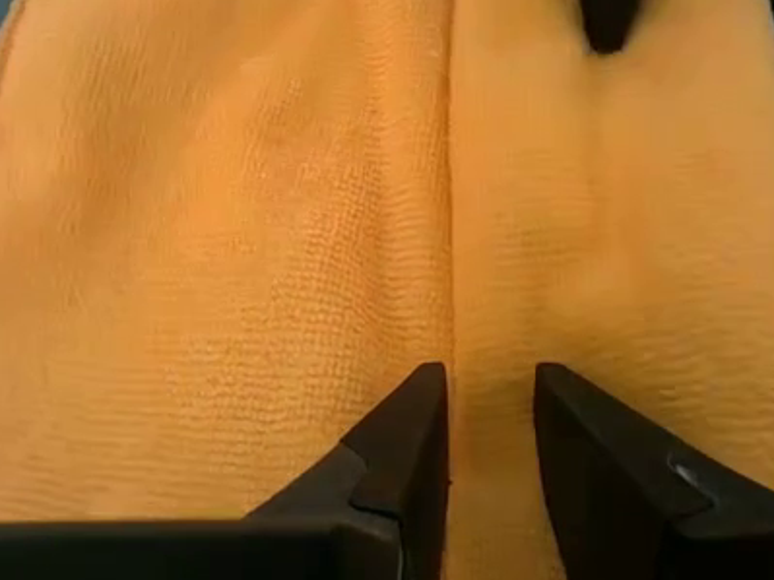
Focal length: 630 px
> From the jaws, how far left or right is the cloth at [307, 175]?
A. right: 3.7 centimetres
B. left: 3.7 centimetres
B.
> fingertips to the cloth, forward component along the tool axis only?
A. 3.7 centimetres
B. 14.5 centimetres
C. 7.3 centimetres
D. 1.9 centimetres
A.
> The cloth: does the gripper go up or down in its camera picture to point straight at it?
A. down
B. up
B.
